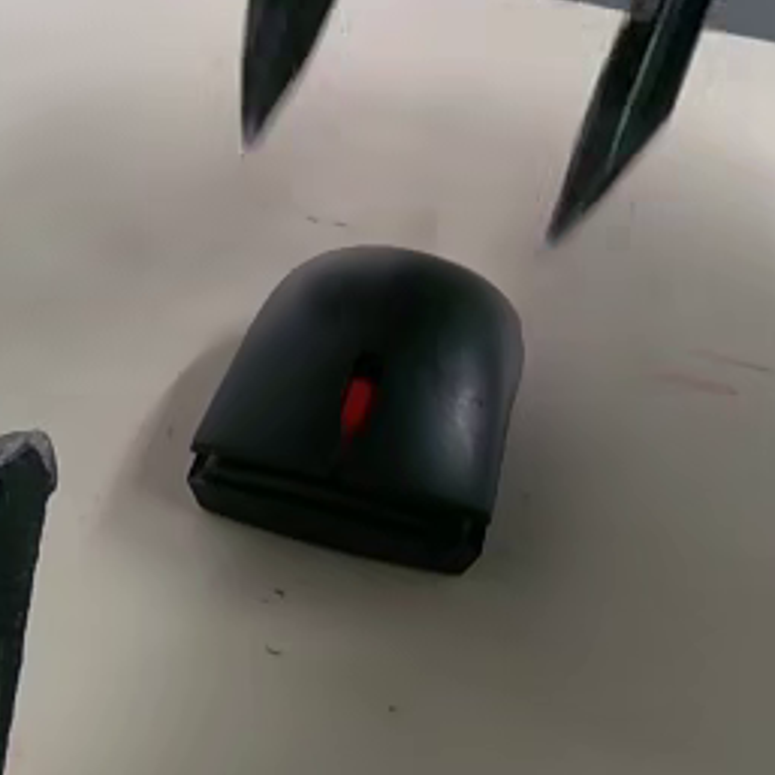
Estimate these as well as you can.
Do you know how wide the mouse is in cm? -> 5.9 centimetres
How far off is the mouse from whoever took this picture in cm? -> 23.1 centimetres
